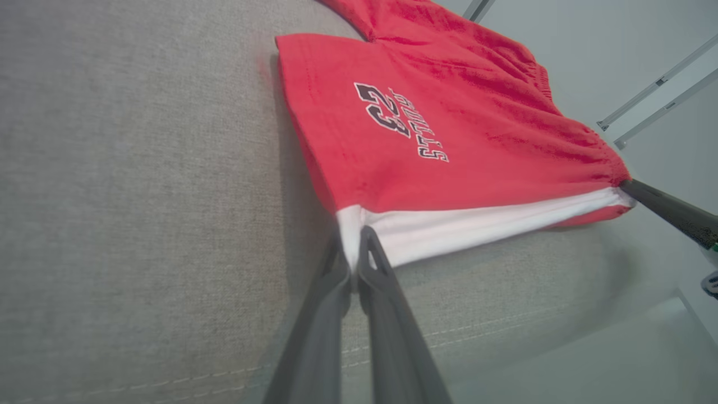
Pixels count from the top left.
more distant: the spot at pixel <575, 147> or the spot at pixel <257, 265> = spot at pixel <575, 147>
the spot at pixel <445, 50> to the spot at pixel <257, 265> straight line (cm) = 24
distance between the spot at pixel <564, 331> and the spot at pixel <575, 147> (cm) = 15
more remote of the spot at pixel <445, 50> and the spot at pixel <564, 331> = spot at pixel <445, 50>
the spot at pixel <557, 210> range from camera (cm) = 20
the spot at pixel <217, 33> ↔ the spot at pixel <557, 210> distance (cm) = 25
the spot at pixel <192, 237> observed depth (cm) = 11
the spot at pixel <217, 33> depth value (cm) = 16
